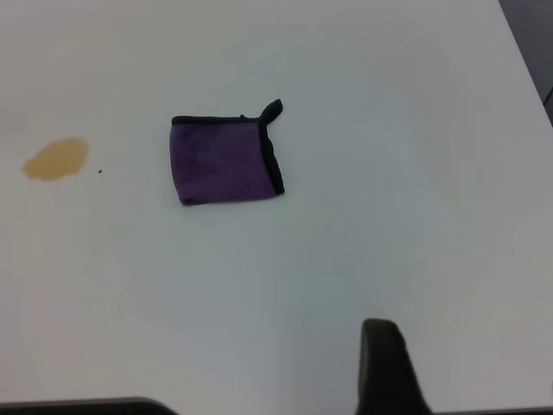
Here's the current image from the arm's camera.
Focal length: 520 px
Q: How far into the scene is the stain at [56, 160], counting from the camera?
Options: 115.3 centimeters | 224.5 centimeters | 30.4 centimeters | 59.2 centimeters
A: 59.2 centimeters
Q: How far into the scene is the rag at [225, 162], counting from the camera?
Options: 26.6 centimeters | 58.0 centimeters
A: 58.0 centimeters
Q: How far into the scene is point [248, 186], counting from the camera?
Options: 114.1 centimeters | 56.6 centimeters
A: 56.6 centimeters
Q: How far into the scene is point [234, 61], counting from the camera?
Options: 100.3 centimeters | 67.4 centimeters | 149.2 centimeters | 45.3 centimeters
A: 67.4 centimeters
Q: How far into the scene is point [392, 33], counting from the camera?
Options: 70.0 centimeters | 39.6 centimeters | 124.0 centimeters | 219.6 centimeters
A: 70.0 centimeters
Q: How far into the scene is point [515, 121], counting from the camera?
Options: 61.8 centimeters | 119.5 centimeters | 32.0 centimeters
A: 61.8 centimeters
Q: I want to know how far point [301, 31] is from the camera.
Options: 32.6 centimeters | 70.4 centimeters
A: 70.4 centimeters
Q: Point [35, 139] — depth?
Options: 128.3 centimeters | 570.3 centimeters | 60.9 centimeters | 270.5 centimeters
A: 60.9 centimeters
